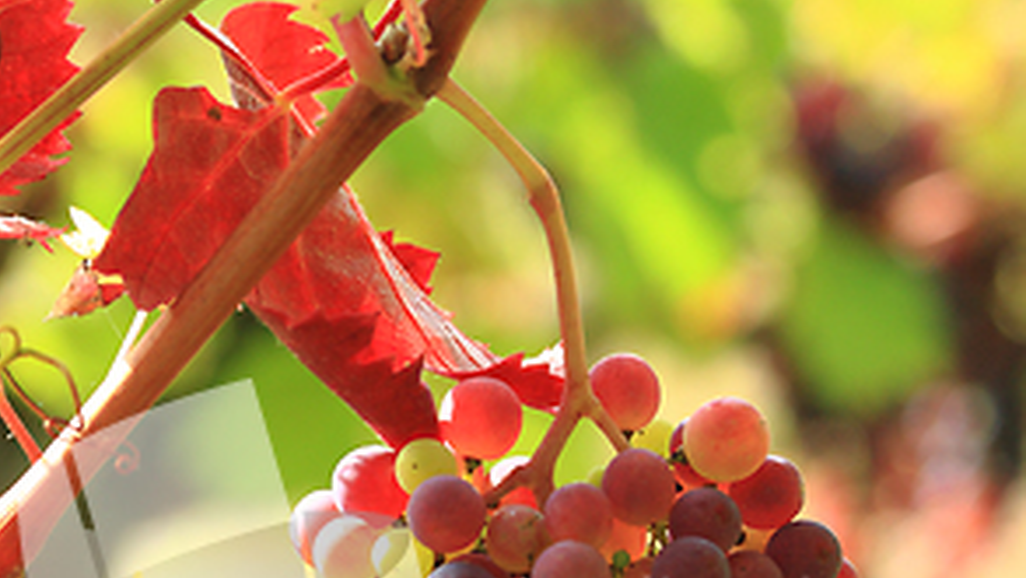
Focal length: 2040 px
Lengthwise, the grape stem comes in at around 7.3 cm.
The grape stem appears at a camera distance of 35.3 cm.
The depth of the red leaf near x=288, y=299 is 37.9 cm.
